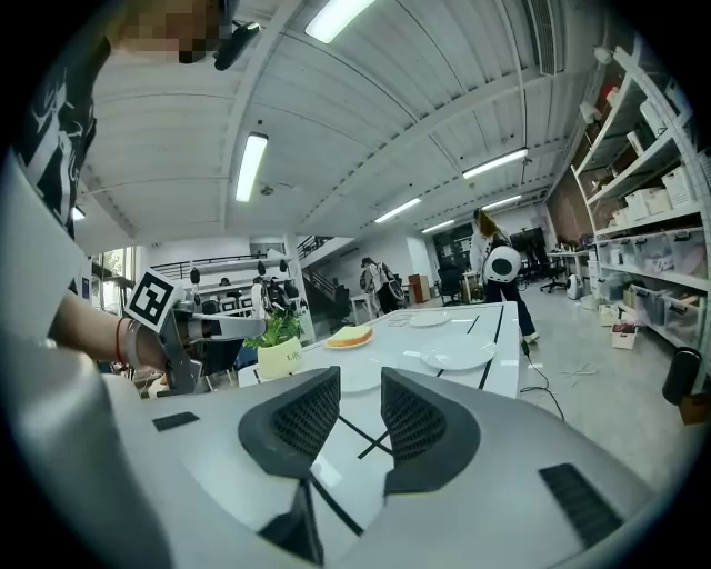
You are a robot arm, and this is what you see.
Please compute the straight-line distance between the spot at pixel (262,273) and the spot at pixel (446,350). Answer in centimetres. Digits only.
327.5

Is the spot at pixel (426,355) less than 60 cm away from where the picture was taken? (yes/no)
yes

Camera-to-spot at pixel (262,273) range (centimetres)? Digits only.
290.6

